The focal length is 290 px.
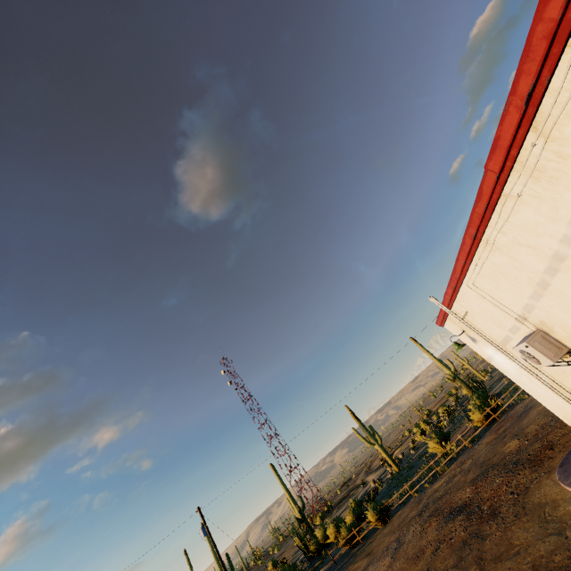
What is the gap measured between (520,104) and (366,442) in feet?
134

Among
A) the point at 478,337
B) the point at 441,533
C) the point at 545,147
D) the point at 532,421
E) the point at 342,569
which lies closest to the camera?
the point at 545,147

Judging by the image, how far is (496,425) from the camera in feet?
60.4

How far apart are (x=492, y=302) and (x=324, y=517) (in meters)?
78.3

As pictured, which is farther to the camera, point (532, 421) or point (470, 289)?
point (532, 421)

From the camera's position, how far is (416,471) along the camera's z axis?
27.4 meters

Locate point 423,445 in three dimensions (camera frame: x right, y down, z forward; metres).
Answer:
(19.19, 22.30, 39.75)

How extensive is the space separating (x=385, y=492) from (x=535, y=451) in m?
25.8

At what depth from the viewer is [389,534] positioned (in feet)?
54.9

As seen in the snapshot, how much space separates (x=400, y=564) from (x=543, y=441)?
7428 millimetres

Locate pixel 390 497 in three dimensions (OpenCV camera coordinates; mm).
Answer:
(9656, 19517, 26297)

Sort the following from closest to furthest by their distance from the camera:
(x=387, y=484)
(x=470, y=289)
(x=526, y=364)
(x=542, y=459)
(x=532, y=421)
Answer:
1. (x=470, y=289)
2. (x=526, y=364)
3. (x=542, y=459)
4. (x=532, y=421)
5. (x=387, y=484)

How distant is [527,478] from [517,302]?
8.05 metres

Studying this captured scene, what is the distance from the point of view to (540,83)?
2469 mm

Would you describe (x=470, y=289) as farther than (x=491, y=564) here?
No

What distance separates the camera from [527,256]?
426cm

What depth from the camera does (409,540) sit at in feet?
42.4

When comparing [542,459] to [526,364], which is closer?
[526,364]

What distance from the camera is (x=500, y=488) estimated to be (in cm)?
1026

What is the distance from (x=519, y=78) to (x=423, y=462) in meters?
35.1

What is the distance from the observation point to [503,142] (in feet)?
10.2

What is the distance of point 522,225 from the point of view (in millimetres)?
3891

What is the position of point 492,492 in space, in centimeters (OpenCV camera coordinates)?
(754, 754, 1038)
